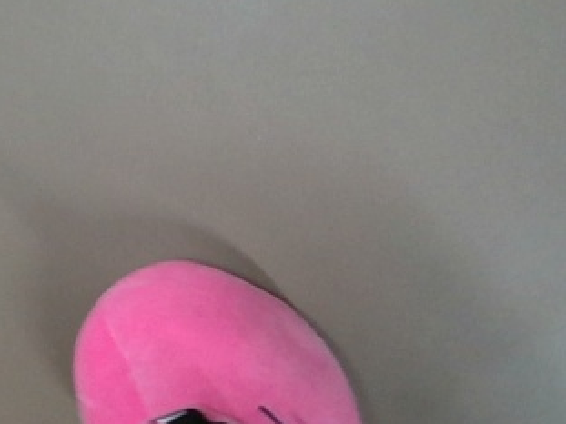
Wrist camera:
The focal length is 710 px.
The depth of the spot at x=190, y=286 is 379 mm.
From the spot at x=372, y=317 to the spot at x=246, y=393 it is 134 mm.
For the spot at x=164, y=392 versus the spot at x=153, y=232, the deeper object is the spot at x=153, y=232.
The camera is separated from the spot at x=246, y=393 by 338 mm.
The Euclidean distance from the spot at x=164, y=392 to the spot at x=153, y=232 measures 130 mm.
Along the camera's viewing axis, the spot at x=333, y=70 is 418 mm out.
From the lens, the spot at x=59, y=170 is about 430 mm away.
